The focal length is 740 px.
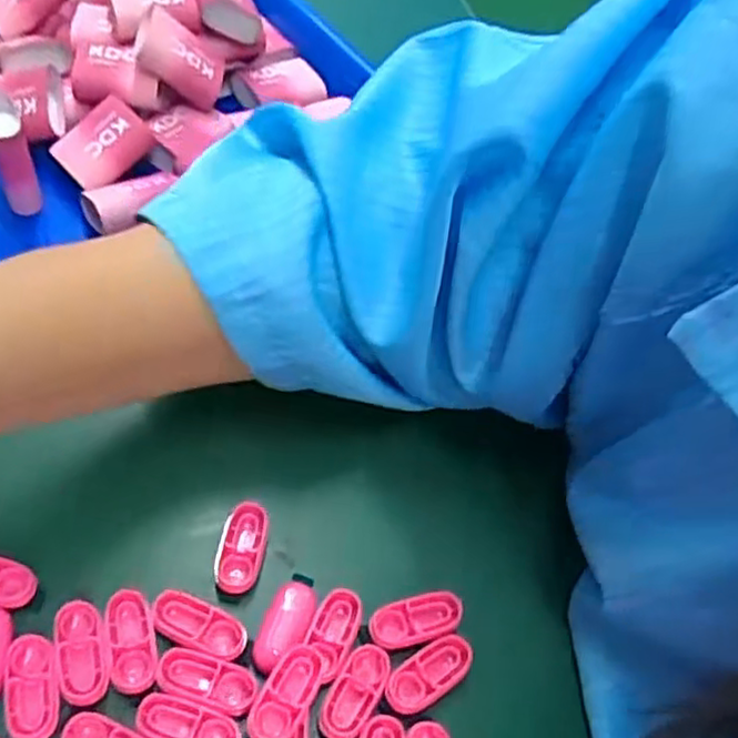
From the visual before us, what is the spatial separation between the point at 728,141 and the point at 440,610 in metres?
0.170

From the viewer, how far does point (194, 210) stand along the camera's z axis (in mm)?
259

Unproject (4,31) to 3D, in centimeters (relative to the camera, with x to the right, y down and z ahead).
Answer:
(-19.6, -17.6, 41.5)

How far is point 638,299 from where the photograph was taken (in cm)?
22.0

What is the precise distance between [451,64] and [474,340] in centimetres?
10.2

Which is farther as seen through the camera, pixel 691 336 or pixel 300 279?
pixel 300 279

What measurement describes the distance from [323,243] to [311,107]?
0.573 ft

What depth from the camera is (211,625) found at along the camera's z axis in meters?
0.246

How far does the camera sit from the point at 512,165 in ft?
0.764

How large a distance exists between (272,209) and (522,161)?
0.084 metres

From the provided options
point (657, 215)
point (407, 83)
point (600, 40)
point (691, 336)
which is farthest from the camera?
point (407, 83)

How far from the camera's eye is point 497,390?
28.7cm

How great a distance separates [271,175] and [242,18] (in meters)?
0.168

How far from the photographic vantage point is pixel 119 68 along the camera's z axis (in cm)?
38.1

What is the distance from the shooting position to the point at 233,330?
0.255 metres

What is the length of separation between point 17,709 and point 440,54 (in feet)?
0.888

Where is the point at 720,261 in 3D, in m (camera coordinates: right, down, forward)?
(0.092, -0.026, 0.207)

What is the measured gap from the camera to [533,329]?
10.43 inches

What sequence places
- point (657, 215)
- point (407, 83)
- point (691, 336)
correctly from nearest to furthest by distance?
1. point (691, 336)
2. point (657, 215)
3. point (407, 83)

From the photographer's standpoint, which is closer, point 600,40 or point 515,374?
point 600,40

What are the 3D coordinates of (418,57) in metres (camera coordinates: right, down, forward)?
(0.017, -0.113, 0.297)

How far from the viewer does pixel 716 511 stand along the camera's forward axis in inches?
9.03
